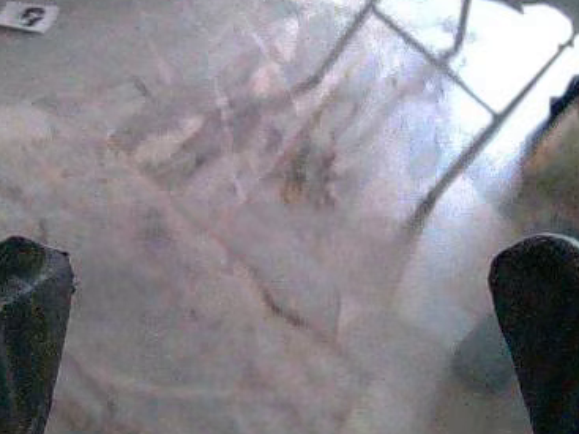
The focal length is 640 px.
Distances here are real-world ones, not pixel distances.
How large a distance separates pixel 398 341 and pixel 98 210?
55.0 centimetres

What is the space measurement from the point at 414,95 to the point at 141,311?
0.850 m

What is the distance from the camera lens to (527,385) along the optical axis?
0.095 metres

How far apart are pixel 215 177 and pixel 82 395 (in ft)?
1.621

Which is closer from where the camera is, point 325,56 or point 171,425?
point 171,425

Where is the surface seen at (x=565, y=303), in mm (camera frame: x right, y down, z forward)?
(35, 11, 85)

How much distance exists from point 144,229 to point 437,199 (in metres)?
0.565

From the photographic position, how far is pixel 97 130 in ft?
4.075

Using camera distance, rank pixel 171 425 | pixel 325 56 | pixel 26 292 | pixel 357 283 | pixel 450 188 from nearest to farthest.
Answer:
1. pixel 26 292
2. pixel 171 425
3. pixel 357 283
4. pixel 450 188
5. pixel 325 56

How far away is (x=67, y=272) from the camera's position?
0.095m

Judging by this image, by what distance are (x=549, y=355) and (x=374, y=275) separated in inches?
40.24

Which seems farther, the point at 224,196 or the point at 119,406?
the point at 224,196

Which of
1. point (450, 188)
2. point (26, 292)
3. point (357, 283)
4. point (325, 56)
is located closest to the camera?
point (26, 292)

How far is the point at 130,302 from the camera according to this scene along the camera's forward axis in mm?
978

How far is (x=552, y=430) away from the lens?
8.7cm

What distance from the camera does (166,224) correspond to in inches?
43.32

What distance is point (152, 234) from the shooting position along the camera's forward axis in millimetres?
1080

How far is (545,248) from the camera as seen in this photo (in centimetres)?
9.5

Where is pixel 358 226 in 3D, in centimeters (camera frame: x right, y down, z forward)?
(12.4, 1.8, 117.6)

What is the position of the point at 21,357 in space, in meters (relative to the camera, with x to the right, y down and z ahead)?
(-0.033, 0.017, 0.076)

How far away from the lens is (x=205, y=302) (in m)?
1.004

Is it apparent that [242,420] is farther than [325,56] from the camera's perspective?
No

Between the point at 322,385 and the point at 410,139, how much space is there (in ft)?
2.102
